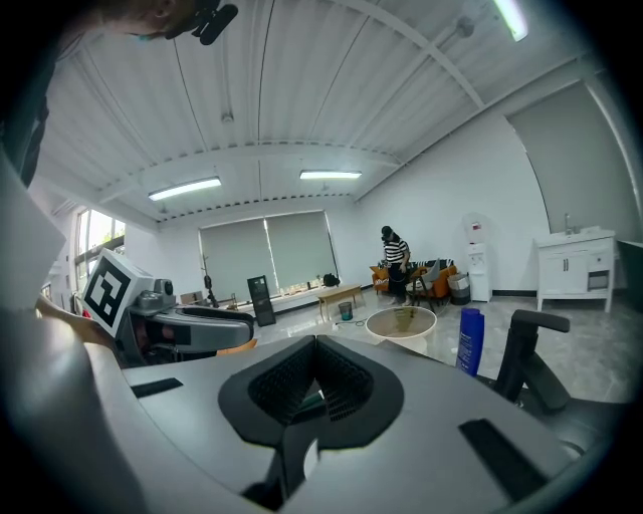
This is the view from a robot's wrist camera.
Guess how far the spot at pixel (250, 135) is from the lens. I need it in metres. 1.506m.
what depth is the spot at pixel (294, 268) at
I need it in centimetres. 381.5cm.
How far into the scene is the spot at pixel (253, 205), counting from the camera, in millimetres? 3435mm.
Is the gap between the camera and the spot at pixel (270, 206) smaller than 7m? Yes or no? Yes.
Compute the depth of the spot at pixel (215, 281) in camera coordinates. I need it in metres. 3.214m.
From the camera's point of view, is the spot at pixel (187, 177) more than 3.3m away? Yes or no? No.
